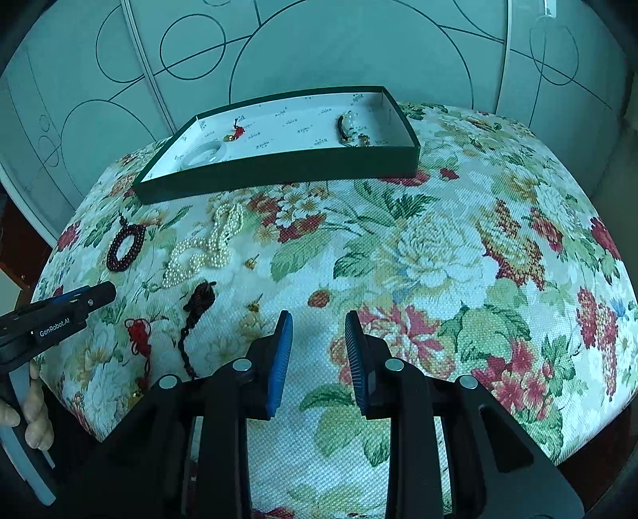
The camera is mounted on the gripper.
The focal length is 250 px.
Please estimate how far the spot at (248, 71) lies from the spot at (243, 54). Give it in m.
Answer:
About 0.039 meters.
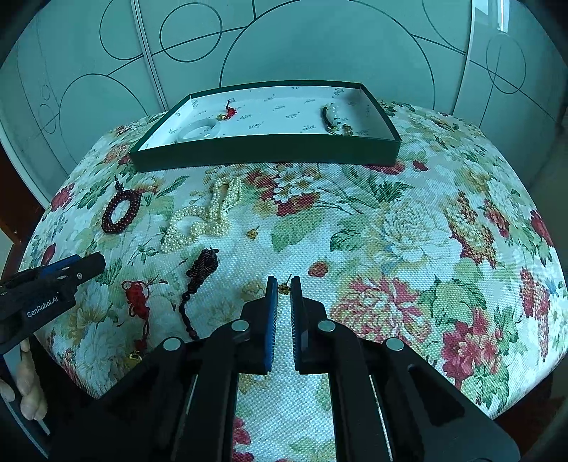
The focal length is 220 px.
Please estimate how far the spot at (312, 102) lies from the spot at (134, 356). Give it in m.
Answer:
About 0.418 meters.
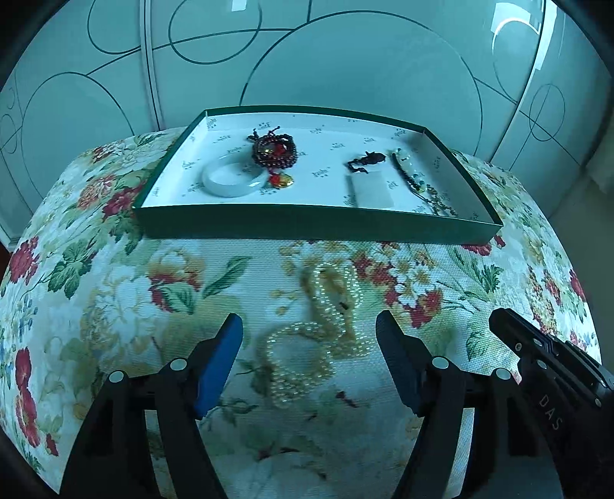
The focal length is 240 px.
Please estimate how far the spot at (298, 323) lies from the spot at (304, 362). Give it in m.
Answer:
About 0.026 meters.
